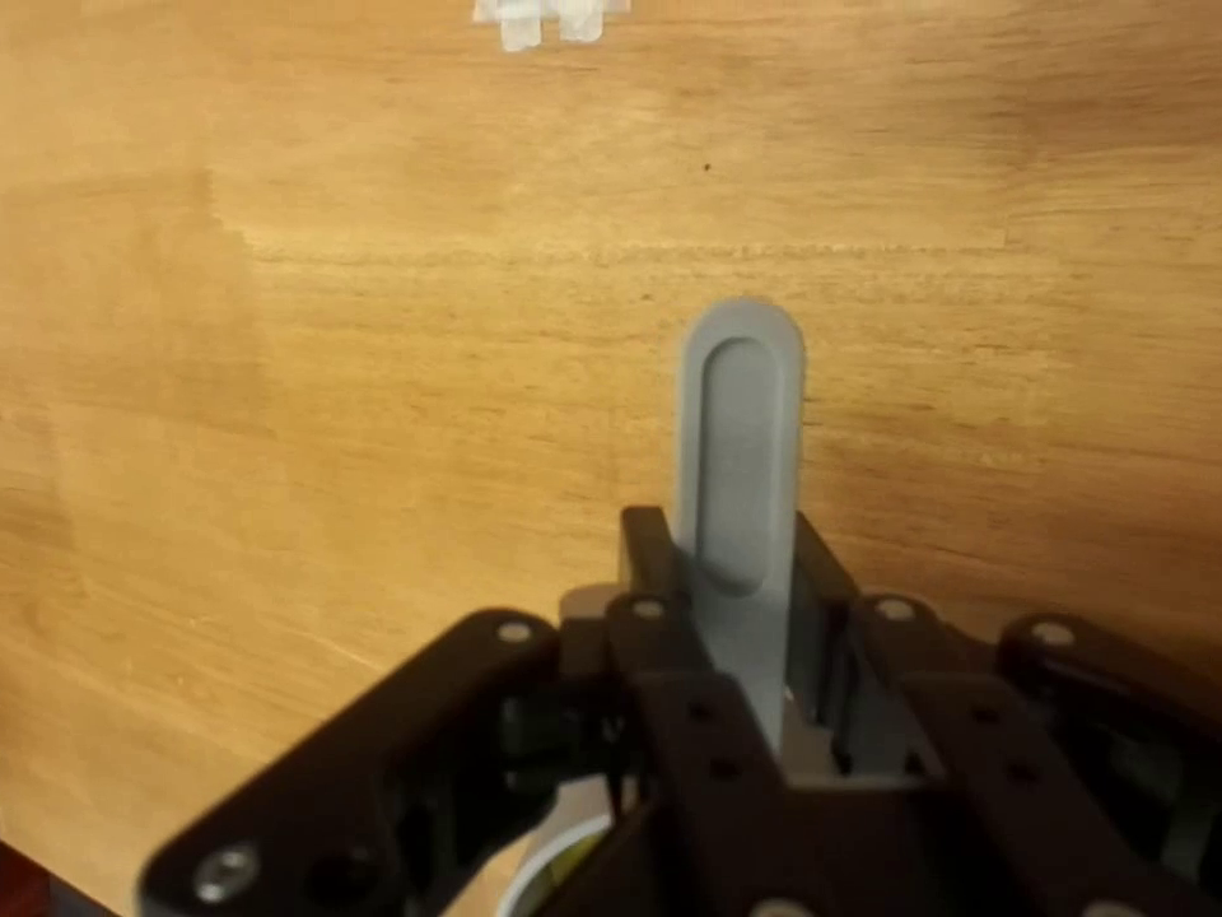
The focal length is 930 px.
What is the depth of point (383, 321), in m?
0.307
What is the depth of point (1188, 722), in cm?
10.3
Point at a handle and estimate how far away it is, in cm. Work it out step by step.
Pixel: (741, 459)
Edge pixels: (674, 522), (795, 527)
Span in the image = sqrt((795 - 674)**2 + (527 - 522)**2) = 121 px
True span ~ 1.9 cm
Depth = focal length * true span / span in the image = 930 * 1.9 / 121 = 14.6 cm
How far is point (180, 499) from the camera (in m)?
0.394
